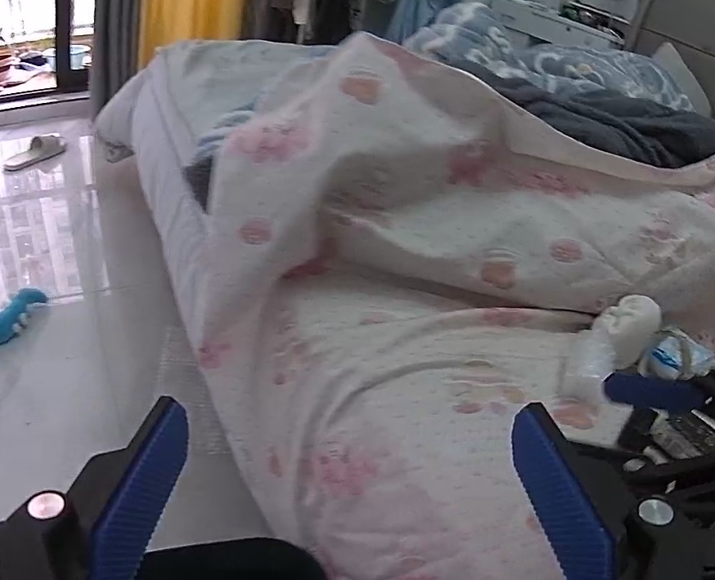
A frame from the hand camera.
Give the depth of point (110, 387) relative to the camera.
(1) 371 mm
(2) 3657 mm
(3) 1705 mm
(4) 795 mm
(4)
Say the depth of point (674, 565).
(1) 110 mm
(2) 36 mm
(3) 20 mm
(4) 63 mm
(4)
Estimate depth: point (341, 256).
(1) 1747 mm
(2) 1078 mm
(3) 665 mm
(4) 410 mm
(4)
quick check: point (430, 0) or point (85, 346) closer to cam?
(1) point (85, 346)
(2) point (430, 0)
(1)
